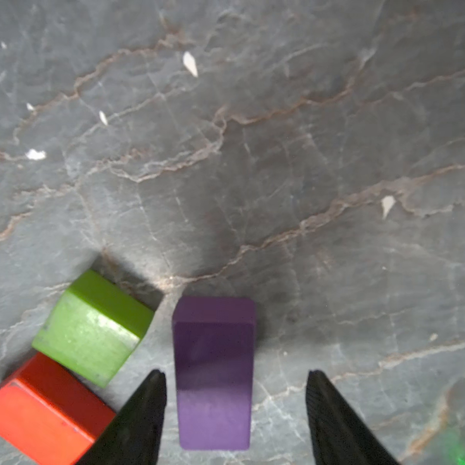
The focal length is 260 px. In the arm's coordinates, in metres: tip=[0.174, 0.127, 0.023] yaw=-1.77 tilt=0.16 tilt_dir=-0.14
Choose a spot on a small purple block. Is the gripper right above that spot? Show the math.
Small purple block: at (213, 322)
Where the gripper would land: (242, 347)
Gap right in the picture ≈ -0.009 m
Gap up in the picture ≈ 0.025 m
Picture right, in the arm's axes = (cos(yaw), sin(yaw)) = (cos(-1.77), sin(-1.77)) = (-0.198, -0.980)
Picture up, in the arm's axes = (-sin(yaw), cos(yaw)) = (0.980, -0.198)
Move = gap right × picture right + gap up × picture up = -0.009 × (-0.198, -0.980) + 0.025 × (0.980, -0.198) = (0.026, 0.004) m
Goal = tip + move = (0.174, 0.127) + (0.026, 0.004) = (0.200, 0.131) m
Distance to move = √(0.026² + 0.004²) = 0.026 m
Lined up (within 0.02 m)? 0.026 ≥ 0.02, so no
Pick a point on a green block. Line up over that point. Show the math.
Green block: at (94, 328)
Where the gripper would land: (242, 347)
Gap right in the picture ≈ -0.051 m
Gap up in the picture ≈ 0.020 m
Picture right, in the arm's axes = (cos(yaw), sin(yaw)) = (cos(-1.77), sin(-1.77)) = (-0.198, -0.980)
Picture up, in the arm's axes = (-sin(yaw), cos(yaw)) = (0.980, -0.198)
Move = gap right × picture right + gap up × picture up = -0.051 × (-0.198, -0.980) + 0.020 × (0.980, -0.198) = (0.030, 0.046) m
Goal = tip + move = (0.174, 0.127) + (0.030, 0.046) = (0.204, 0.173) m
Distance to move = √(0.030² + 0.046²) = 0.055 m
Lined up before moving (within 0.02 m)? 0.055 ≥ 0.02, so no
